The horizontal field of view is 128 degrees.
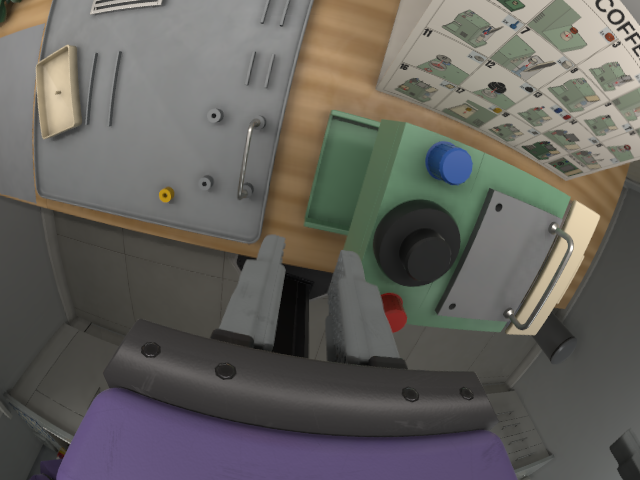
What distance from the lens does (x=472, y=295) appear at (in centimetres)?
23.9

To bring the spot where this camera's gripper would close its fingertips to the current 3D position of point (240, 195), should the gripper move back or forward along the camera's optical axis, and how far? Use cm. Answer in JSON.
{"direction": "forward", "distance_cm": 20.4}

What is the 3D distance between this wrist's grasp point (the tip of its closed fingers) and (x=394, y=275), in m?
0.09

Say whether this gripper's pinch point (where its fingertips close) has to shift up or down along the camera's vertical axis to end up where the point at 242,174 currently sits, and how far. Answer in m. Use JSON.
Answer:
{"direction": "up", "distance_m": 0.096}

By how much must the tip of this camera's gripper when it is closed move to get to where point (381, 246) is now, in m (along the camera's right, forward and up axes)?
(0.051, 0.051, 0.009)

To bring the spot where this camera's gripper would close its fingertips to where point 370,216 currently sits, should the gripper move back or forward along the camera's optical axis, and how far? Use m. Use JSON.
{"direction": "forward", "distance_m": 0.076}

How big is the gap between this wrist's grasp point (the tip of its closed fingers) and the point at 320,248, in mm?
311

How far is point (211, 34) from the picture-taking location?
1.018ft

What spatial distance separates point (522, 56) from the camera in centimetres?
20.5

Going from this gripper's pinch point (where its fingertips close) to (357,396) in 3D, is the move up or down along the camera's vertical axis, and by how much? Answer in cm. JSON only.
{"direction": "down", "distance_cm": 2.1}

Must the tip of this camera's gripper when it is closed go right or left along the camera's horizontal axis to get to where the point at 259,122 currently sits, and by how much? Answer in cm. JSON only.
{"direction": "left", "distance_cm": 7.2}

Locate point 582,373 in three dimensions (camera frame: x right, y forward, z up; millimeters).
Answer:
(1847, 1256, -939)

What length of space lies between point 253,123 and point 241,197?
0.10 metres

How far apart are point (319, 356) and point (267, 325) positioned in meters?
1.75

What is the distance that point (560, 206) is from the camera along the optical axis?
210 millimetres

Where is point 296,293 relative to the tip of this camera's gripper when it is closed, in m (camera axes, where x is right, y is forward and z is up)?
(-0.080, 0.890, -0.183)

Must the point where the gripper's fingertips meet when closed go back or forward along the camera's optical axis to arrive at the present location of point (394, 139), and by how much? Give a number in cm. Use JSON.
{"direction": "forward", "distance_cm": 4.9}

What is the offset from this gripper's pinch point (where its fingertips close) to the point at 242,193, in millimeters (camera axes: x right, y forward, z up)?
(-99, 226, 77)

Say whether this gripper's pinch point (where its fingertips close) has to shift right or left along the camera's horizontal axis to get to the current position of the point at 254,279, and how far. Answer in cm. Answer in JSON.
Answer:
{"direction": "left", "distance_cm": 1.8}
